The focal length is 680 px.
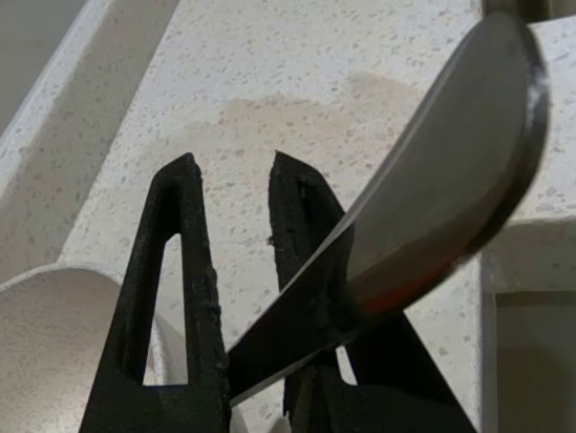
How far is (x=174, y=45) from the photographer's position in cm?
39.1

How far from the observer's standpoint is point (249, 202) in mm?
279

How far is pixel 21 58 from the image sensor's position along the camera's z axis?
12.33 inches

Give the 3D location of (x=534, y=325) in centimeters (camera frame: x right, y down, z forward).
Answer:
(10.0, 4.5, 30.2)

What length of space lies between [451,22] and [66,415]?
0.757 ft

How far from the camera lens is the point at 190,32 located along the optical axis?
0.398 meters

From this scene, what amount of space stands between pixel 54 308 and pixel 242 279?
7.3 centimetres

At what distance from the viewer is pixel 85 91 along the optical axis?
0.327 meters

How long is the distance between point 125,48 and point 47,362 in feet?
0.681

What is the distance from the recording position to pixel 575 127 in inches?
9.77

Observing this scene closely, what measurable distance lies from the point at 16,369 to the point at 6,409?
0.014 m

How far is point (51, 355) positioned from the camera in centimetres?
21.1

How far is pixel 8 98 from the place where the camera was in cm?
30.1

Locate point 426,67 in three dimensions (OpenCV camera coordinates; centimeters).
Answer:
(5.7, -6.3, 29.9)

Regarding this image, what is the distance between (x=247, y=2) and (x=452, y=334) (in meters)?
0.256

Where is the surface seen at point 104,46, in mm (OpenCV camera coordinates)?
(-97, -90, 347)

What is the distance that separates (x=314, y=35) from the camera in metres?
0.348
